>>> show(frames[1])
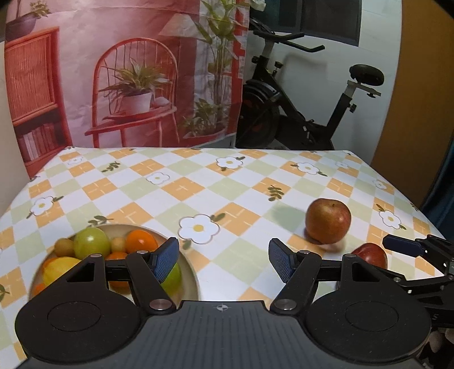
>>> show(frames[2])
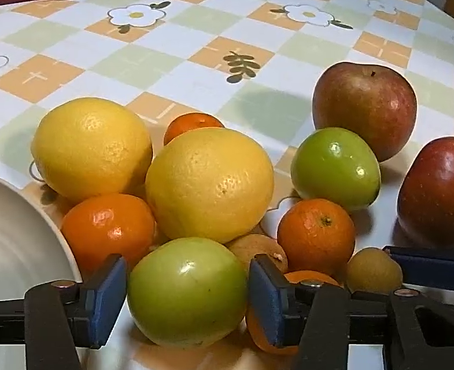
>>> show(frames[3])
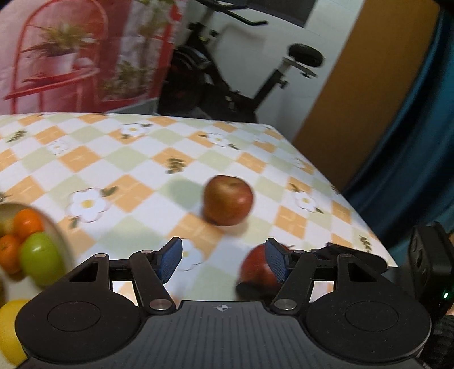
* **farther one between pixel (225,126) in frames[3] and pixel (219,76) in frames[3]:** pixel (219,76) in frames[3]
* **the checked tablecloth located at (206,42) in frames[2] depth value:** 14.6 inches
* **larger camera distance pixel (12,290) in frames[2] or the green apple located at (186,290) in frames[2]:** pixel (12,290) in frames[2]
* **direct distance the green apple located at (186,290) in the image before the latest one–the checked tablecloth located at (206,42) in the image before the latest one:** 10.7 inches
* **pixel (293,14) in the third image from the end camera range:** 46.5 inches
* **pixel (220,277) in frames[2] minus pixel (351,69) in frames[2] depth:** -3.6 inches
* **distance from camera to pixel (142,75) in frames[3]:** 38.6 inches
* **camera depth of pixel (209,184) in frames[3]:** 9.9 inches
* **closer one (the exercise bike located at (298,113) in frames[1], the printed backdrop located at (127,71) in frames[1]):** the printed backdrop
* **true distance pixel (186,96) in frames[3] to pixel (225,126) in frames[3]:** 36.3 inches
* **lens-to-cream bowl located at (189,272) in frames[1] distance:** 8.0 inches
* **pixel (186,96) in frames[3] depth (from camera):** 50.0 inches
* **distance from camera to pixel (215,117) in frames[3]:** 51.1 inches
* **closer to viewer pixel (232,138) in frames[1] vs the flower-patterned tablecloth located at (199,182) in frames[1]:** the flower-patterned tablecloth located at (199,182) in frames[1]
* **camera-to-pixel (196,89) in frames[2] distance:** 12.3 inches
